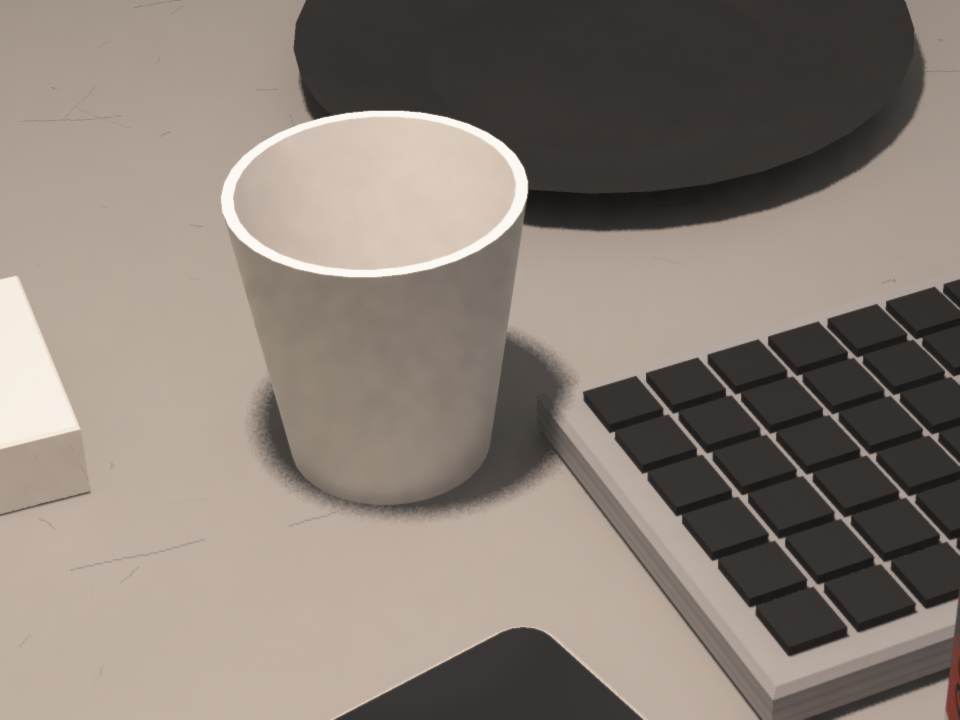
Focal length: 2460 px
[request] Tell me the distance between the camera and the cup seen at (381, 337).
A: 40.6 cm
B: 61.0 cm
[reply] B
[request] How far is the surface at (342, 449) from me, looking through this camera?
A: 94.0 cm
B: 64.1 cm
[reply] B
[request] Estimate how far the surface at (342, 449) lies from the cup seen at (381, 337) in the physical scene.
A: 2.1 cm
B: 4.4 cm
[reply] B
[request] What distance is there between the surface at (613, 18) and the surface at (387, 65)?
A: 15.5 cm
B: 27.6 cm
C: 8.6 cm
[reply] C
[request] How far is the surface at (287, 189) from me, looking through this camera?
A: 14.0 cm
B: 30.3 cm
C: 65.4 cm
[reply] C
[request] Distance of the surface at (387, 65) from the lens?
A: 53.1 cm
B: 82.3 cm
C: 127.6 cm
D: 197.9 cm
[reply] B
[request] How far away from the viewer does the surface at (735, 0) sit?
A: 44.2 cm
B: 167.6 cm
C: 86.1 cm
D: 326.3 cm
[reply] C
[request] What distance is there between the surface at (878, 98) and the surface at (735, 0)?
A: 4.7 cm
B: 9.8 cm
[reply] B
